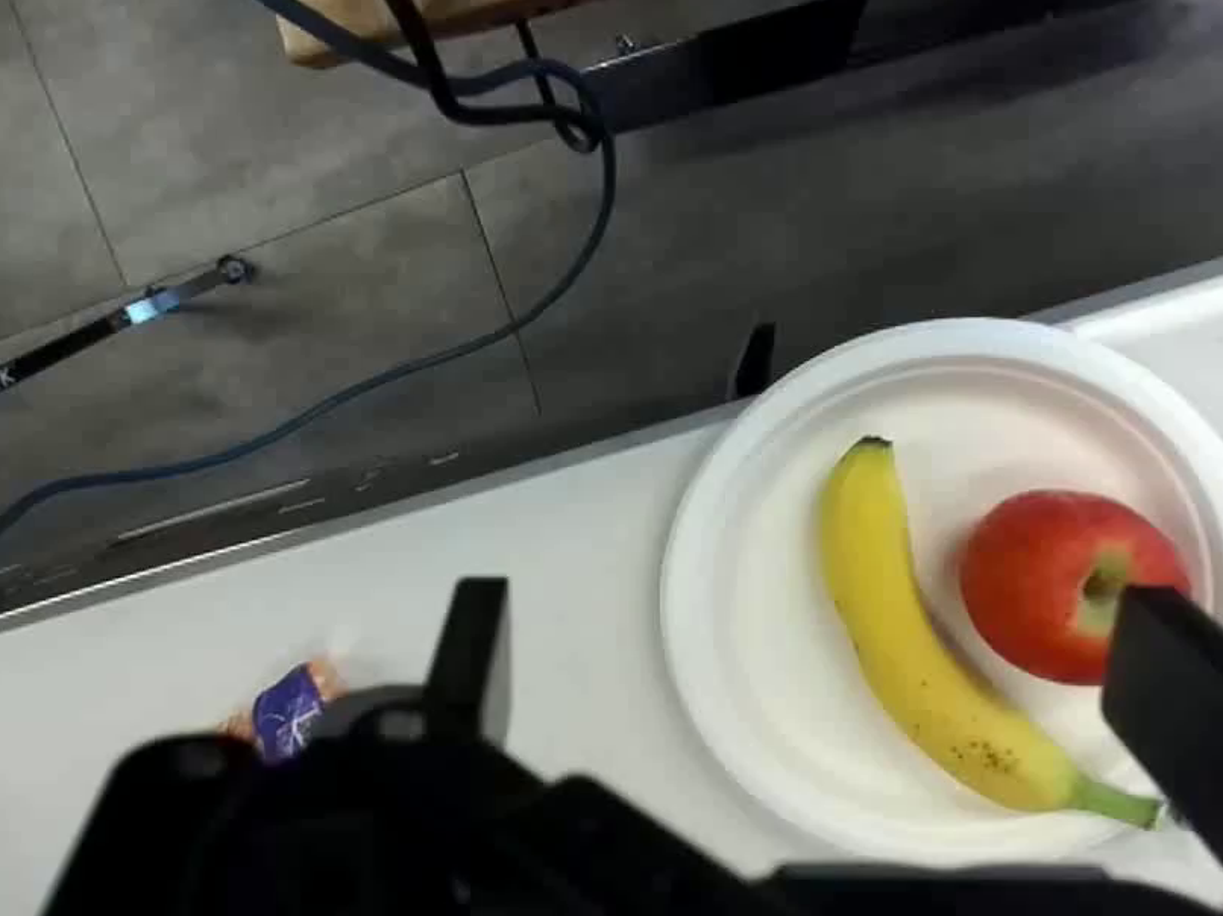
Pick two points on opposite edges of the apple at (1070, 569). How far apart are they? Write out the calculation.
Actual size ~ 6.9 cm
Edge pixels: (993, 649), (1131, 507)
Apparent size = sqrt((1131 - 993)**2 + (649 - 507)**2) = 198 px
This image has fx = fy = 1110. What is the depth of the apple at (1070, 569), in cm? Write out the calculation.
Distance from the camera = focal length * actual size / apparent size = 1110 * 6.9 / 198 = 38.7 cm
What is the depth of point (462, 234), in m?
1.371
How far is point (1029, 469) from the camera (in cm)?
42.9
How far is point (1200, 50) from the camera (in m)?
1.188
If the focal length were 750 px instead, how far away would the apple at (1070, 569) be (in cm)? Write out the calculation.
Distance from the camera = focal length * actual size / apparent size = 750 * 6.9 / 198 = 26.1 cm
